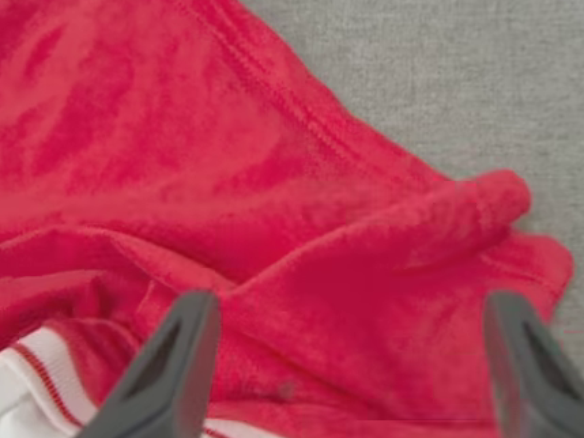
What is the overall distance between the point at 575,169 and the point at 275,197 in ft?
0.332

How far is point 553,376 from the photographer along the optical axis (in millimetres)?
86

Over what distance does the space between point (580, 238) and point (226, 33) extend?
0.470 feet

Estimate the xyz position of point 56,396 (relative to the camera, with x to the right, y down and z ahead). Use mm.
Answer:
(-58, 44, 166)

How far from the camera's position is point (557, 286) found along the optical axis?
0.197 m

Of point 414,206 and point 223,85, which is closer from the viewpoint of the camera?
point 414,206

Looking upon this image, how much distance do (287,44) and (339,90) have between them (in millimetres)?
31

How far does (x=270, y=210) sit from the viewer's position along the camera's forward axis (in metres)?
0.211

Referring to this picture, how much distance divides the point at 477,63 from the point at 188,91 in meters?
0.106

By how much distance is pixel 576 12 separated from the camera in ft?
0.816

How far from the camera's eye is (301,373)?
0.602 feet

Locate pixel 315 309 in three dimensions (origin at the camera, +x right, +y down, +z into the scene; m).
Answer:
(0.006, 0.025, 0.186)

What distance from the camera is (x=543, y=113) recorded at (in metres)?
0.230

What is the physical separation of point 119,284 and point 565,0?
194 millimetres

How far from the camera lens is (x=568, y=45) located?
0.794 ft

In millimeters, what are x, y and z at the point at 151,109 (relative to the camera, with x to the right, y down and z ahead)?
(-50, -39, 246)

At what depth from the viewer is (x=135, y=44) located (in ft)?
0.830

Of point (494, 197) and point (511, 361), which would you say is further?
point (494, 197)

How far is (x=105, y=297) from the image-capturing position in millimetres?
201

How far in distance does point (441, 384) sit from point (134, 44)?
0.539 ft

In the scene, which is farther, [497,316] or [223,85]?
[223,85]

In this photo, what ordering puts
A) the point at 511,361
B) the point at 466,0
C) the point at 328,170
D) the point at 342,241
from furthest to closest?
1. the point at 466,0
2. the point at 328,170
3. the point at 342,241
4. the point at 511,361

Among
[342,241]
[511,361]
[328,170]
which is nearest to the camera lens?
[511,361]
